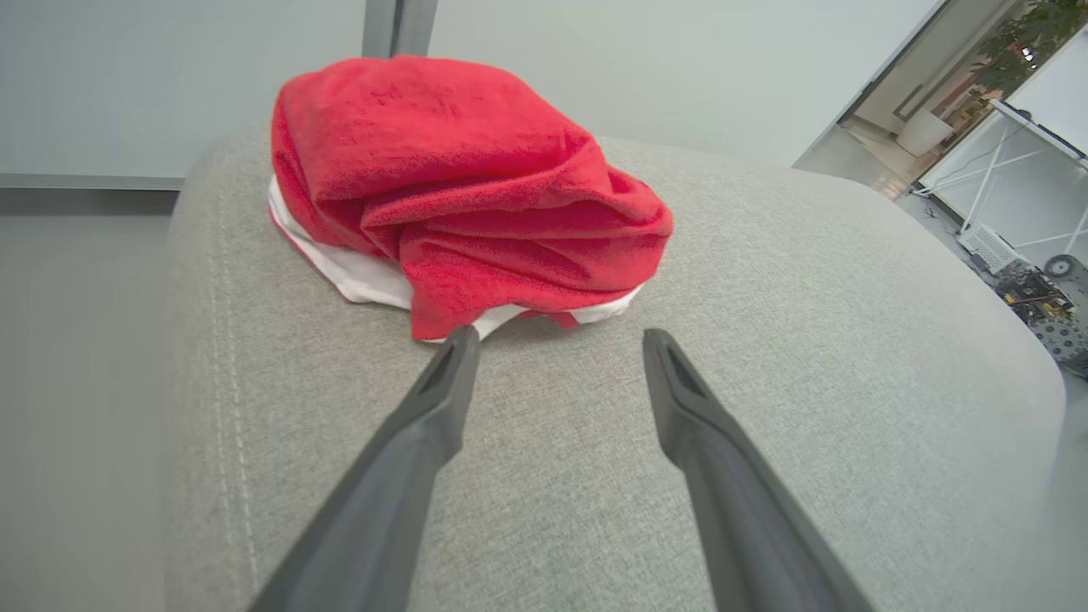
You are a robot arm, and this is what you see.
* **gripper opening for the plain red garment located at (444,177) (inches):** 4
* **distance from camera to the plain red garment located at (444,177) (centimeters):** 15
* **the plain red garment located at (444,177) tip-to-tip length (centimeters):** 14
